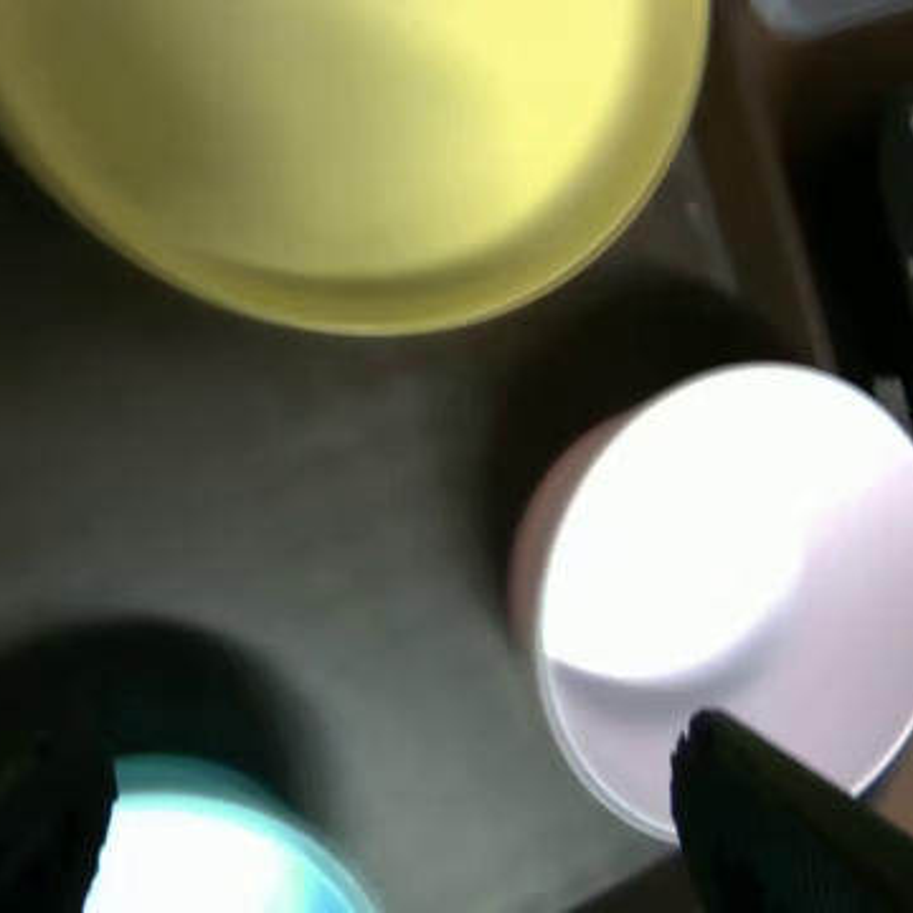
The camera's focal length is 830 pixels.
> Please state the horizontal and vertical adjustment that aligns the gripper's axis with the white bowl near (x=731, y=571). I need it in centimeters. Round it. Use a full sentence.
The alignment correction needed for the white bowl near (x=731, y=571) in gripper coordinates is 10 cm right and 7 cm down.
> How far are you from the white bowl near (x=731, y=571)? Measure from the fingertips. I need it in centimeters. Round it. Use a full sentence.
The distance separating the white bowl near (x=731, y=571) from the fingertips is 19 cm.
